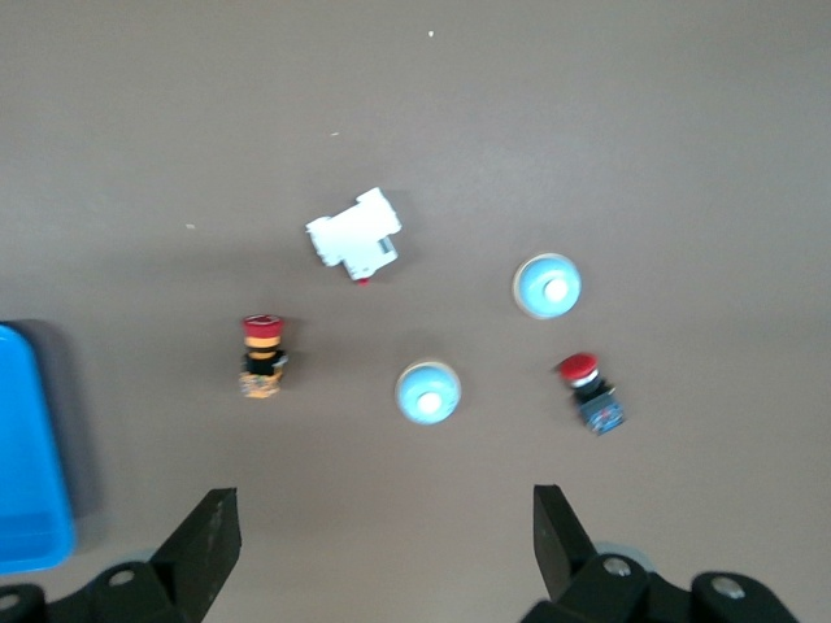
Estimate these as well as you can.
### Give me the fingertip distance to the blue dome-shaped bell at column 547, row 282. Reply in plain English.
From the end effector fingertips to the blue dome-shaped bell at column 547, row 282 it is 35.1 cm.

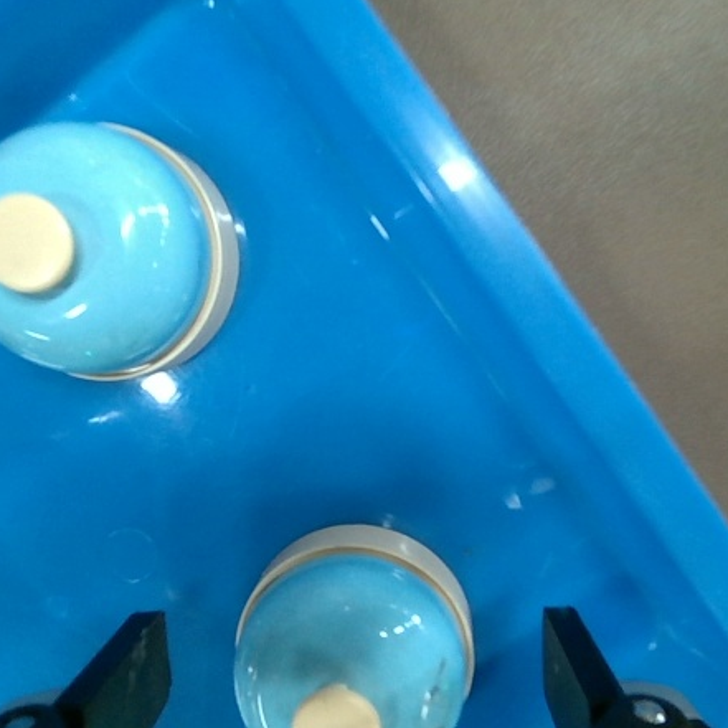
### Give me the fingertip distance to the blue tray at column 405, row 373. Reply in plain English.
From the end effector fingertips to the blue tray at column 405, row 373 it is 6.6 cm.

